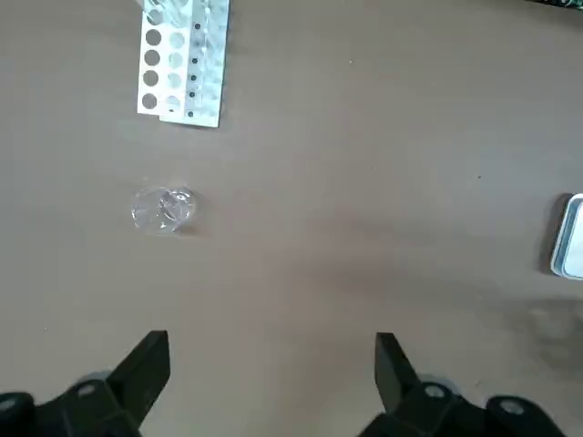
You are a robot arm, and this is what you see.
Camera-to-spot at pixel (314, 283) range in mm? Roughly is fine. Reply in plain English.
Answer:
About 651 mm from the camera.
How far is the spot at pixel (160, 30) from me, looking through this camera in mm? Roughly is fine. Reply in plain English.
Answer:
The depth is 500 mm.
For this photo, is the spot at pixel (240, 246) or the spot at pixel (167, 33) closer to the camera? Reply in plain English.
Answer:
The spot at pixel (167, 33) is closer to the camera.
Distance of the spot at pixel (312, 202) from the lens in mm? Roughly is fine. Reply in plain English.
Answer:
It's roughly 631 mm from the lens.
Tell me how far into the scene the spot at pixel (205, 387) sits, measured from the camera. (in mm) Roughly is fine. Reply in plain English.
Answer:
It's roughly 683 mm from the lens.
